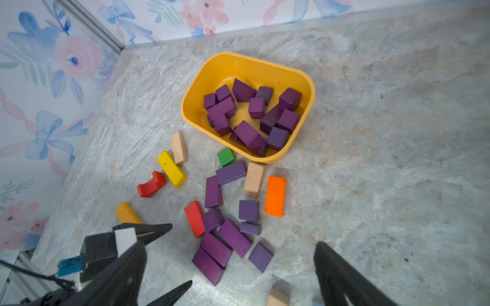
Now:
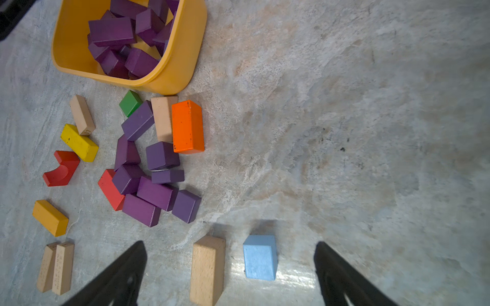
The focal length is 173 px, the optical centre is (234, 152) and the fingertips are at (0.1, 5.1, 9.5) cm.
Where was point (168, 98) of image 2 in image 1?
[264, 167]
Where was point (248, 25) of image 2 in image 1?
[338, 133]
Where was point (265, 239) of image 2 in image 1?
out of view
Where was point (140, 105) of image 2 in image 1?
[235, 161]
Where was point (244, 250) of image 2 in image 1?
out of view
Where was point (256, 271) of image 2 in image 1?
out of view
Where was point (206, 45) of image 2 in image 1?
[299, 135]
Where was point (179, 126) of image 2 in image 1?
[272, 194]
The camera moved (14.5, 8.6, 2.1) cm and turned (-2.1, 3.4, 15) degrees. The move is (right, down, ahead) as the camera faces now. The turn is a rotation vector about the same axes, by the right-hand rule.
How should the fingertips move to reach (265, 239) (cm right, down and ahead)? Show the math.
Same point in image 1: out of view, so can't triangulate
Depth by eye ~ 19.9 cm
Right of the camera ~ 3.6 cm
Down from the camera ~ 9.4 cm
From the fingertips = (right, down, depth) - fingertips = (3.6, 9.4, 19.9) - (0.1, 5.1, 9.5) = (3.5, 4.3, 10.4) cm
Would closing now pinch that exact spot? no
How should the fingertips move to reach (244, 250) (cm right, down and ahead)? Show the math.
Same point in image 1: out of view, so can't triangulate
Depth by eye ~ 19.0 cm
Right of the camera ~ 1.2 cm
Down from the camera ~ 10.1 cm
From the fingertips = (right, down, depth) - fingertips = (1.2, 10.1, 19.0) - (0.1, 5.1, 9.5) = (1.1, 5.0, 9.5) cm
Would closing now pinch that exact spot? no
